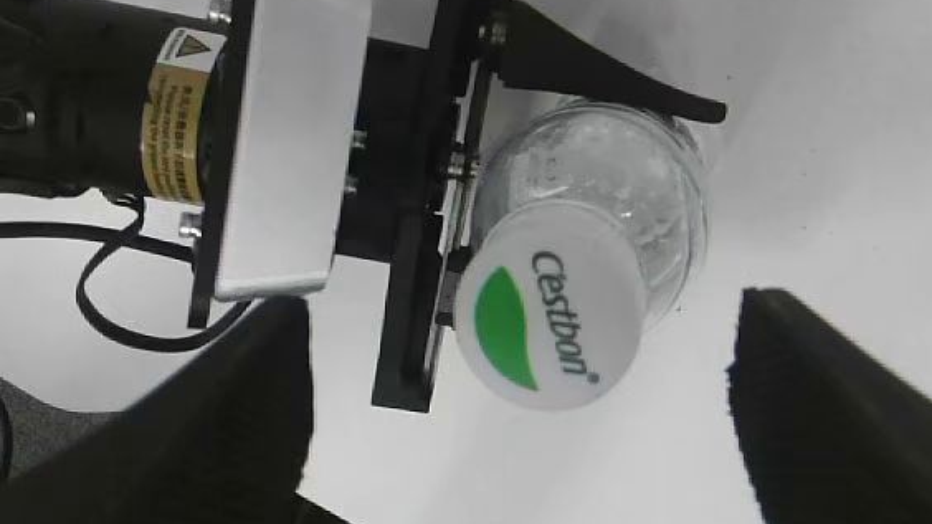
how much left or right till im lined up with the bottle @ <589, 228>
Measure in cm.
Right: 1.1 cm
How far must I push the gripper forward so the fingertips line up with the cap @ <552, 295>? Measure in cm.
0.9 cm
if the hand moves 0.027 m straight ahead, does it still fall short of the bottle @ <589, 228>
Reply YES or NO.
NO
